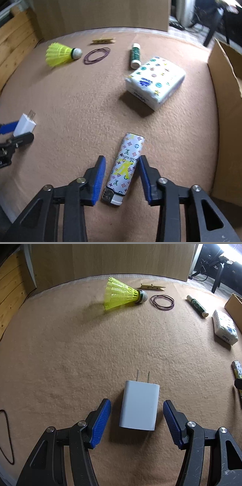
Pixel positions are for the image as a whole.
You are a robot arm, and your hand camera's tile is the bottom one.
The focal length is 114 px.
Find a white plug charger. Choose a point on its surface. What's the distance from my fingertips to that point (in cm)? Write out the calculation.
Where the fingertips would meet: at (136, 400), depth ≈ 13.1 cm
White plug charger: at (139, 405), depth ≈ 10.3 cm
Ahead = object depth - fingertip depth = 10.3 - 13.1 = -2.8 cm
Right of the fingertips ≈ 0.3 cm
Down from the fingertips ≈ -0.2 cm
Total distance = √(ahead² + right² + down²) = √((-2.8)² + 0.3² + (-0.2)²) = 2.8 cm
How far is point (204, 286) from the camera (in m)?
0.303
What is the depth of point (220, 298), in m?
0.271
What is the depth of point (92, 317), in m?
0.172
